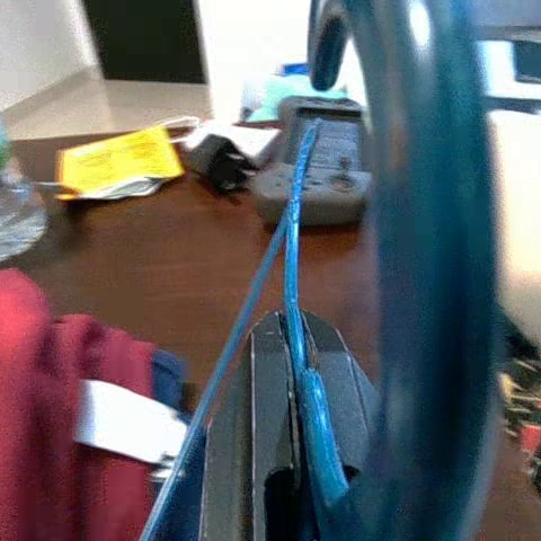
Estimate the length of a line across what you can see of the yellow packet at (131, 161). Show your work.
Physical span ~ 12.9 cm
Endpoints: (58, 180), (175, 151)
Span in the image = sqrt((175 - 58)**2 + (180 - 151)**2) = 121 px
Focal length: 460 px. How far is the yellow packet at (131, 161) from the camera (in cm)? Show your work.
Depth = focal length * physical span / span in the image = 460 * 12.9 / 121 = 49.0 cm
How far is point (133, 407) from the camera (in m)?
0.185
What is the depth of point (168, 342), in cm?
30.6
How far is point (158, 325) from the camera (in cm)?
32.0
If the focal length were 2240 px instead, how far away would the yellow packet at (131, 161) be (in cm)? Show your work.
Depth = focal length * physical span / span in the image = 2240 * 12.9 / 121 = 238.8 cm
